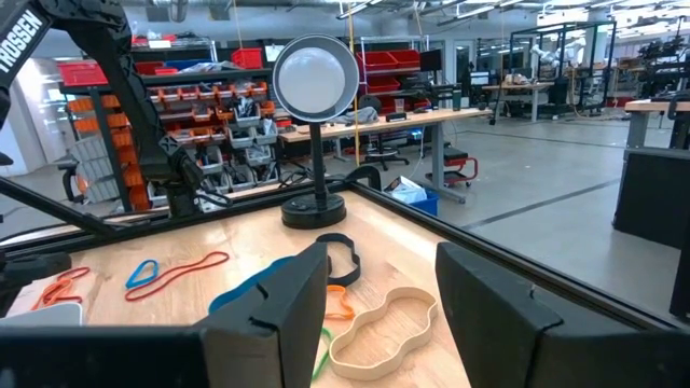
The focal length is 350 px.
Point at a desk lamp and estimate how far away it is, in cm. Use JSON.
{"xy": [315, 69], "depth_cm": 49.1}
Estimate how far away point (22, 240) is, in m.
0.656
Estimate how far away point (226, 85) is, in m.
2.133
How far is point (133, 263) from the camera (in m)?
0.563
